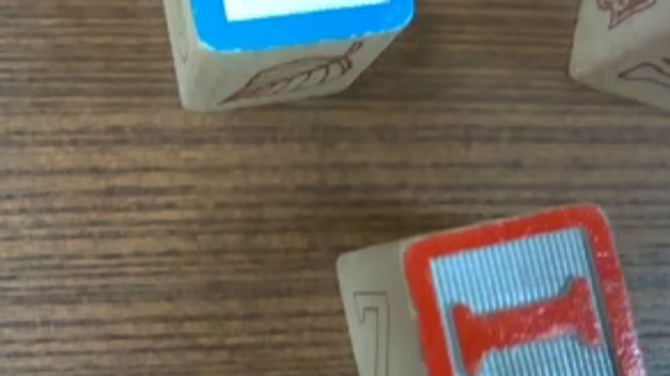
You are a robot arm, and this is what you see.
Query: What depth would a depth sensor at the camera report for the point at 349,365, in centimetres? Number only.
Result: 12.8
Query: I need to know: is the point at 246,90 over 9 centimetres from the camera?
Result: yes
Query: Say the depth of the point at 205,163. Give it in centimetres. Number only.
Result: 12.7
